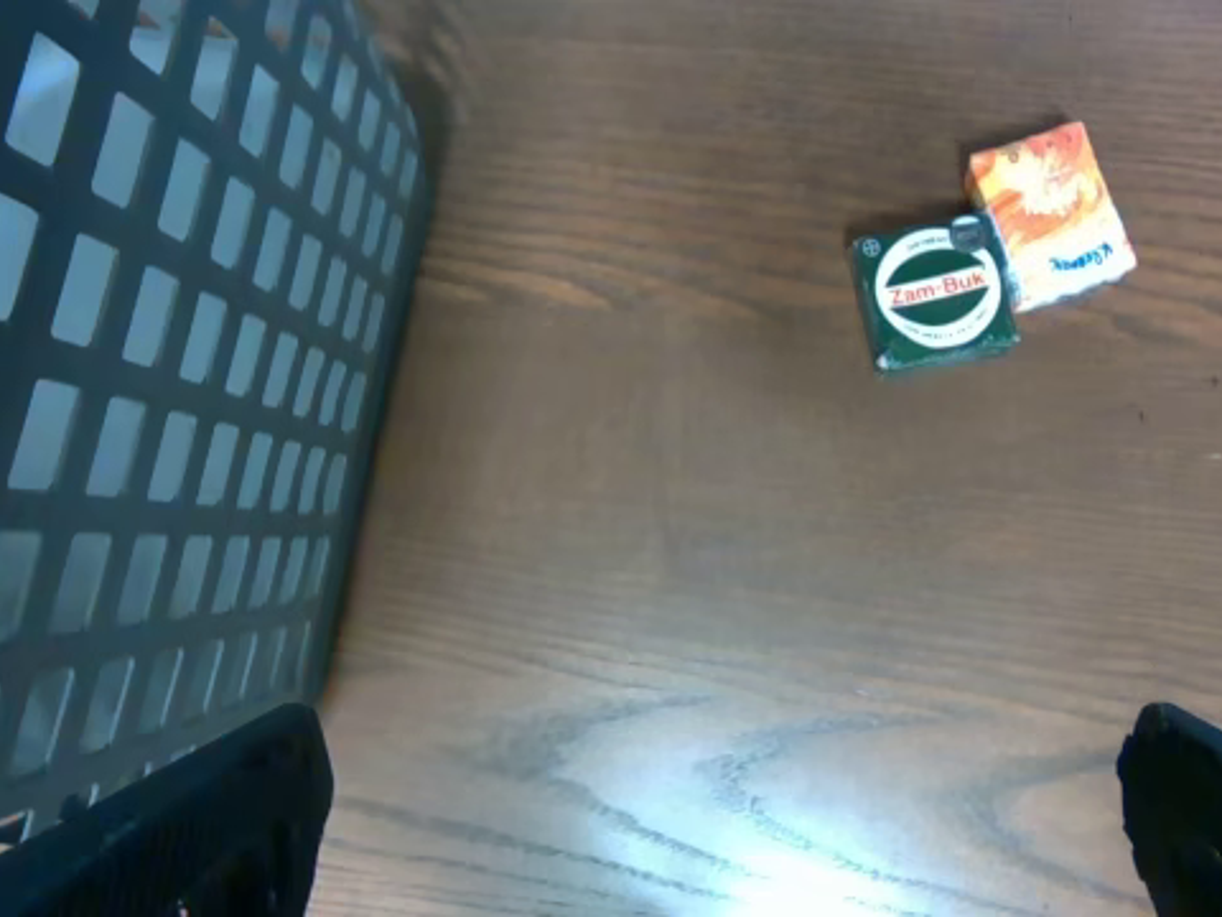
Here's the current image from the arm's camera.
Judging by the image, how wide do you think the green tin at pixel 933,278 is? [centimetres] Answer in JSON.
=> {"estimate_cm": 7}
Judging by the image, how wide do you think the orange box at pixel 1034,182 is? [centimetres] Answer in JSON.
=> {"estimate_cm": 5}
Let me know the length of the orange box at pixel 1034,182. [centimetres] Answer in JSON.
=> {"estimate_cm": 7}
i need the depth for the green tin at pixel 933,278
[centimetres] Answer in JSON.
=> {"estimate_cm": 37}
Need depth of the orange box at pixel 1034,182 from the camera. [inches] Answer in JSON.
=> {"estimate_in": 15}
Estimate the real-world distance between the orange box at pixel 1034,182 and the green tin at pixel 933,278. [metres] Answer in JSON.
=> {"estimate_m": 0.06}
